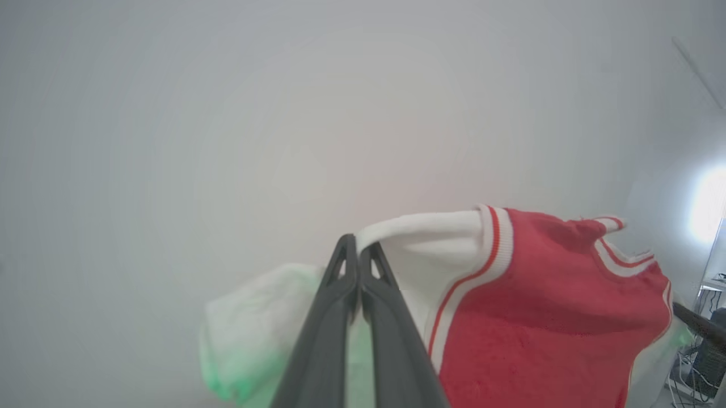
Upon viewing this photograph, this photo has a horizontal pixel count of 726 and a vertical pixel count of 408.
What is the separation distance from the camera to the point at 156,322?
19.5 centimetres

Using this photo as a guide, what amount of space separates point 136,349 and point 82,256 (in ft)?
0.25

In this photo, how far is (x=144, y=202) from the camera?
18.9 centimetres

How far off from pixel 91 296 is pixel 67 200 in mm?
66

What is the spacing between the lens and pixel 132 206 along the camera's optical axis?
185 mm

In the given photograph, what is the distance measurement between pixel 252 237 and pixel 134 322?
0.10m

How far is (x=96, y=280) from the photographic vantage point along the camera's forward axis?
179mm

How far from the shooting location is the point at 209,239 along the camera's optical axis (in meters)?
0.20

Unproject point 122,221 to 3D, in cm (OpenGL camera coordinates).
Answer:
(-16.2, -1.7, -18.3)

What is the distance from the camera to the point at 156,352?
0.20 m

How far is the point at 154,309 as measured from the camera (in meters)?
0.19

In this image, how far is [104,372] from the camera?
0.610ft

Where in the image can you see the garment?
(539, 317)

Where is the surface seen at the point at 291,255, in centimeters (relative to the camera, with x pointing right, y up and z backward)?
(-5.8, -4.9, -23.2)

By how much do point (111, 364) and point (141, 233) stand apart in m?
0.10
